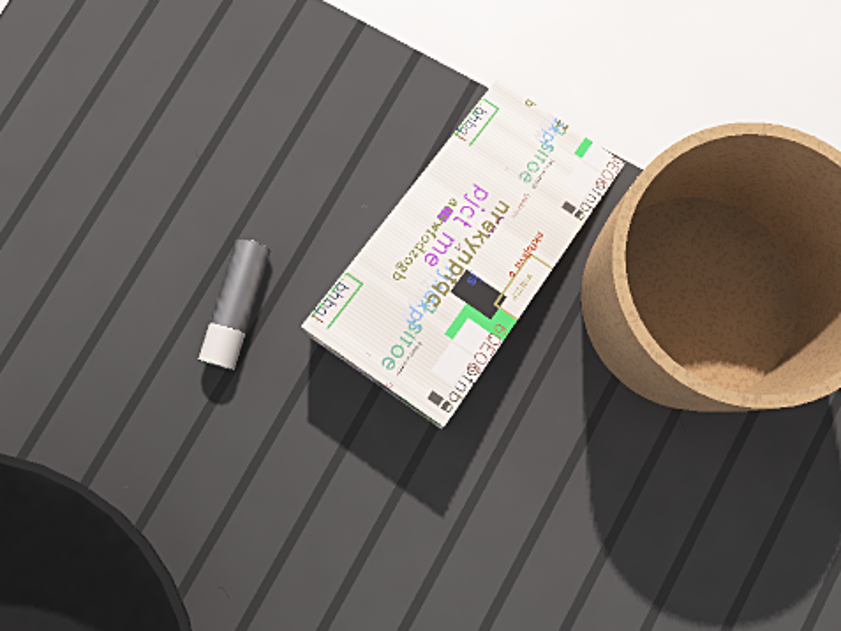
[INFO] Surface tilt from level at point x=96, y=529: 50 degrees
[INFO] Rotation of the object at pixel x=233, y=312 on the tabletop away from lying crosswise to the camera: 75 degrees
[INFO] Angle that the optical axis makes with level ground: 81 degrees
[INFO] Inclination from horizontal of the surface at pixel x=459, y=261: 13 degrees
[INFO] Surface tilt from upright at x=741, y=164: 2 degrees
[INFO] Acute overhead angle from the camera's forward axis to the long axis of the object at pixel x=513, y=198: 31 degrees
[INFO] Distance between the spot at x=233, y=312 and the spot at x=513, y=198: 0.12 m
